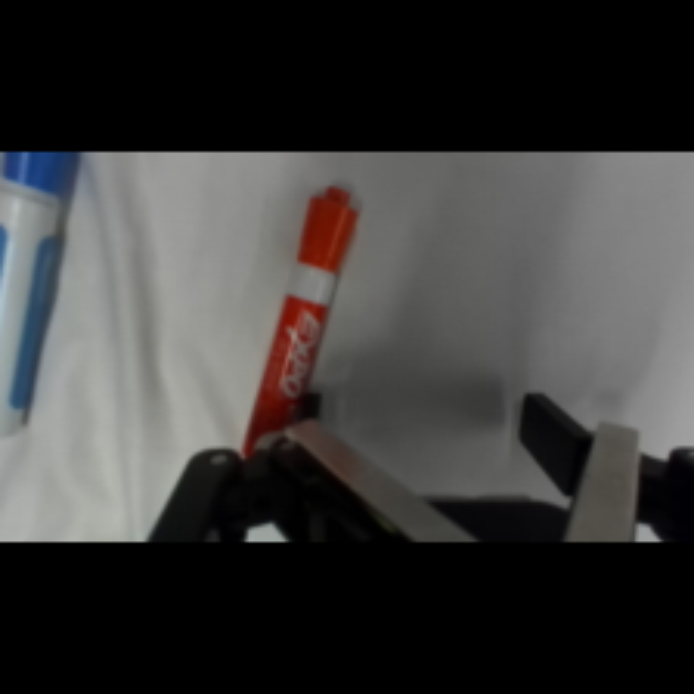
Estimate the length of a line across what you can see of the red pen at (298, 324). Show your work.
Physical size ≈ 1.4 cm
Endpoints: (281, 320), (320, 330)
Size in the image = √((320 - 281)² + (330 - 320)²) = 40 px
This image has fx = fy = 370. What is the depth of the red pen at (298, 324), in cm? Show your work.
Distance from the camera = focal length × physical size / size in the image = 370 × 1.4 / 40 = 12.9 cm
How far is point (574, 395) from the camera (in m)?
0.15
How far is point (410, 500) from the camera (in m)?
0.08
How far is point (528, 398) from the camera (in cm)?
13.3
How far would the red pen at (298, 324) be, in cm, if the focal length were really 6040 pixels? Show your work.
Distance from the camera = focal length × physical size / size in the image = 6040 × 1.4 / 40 = 211.4 cm
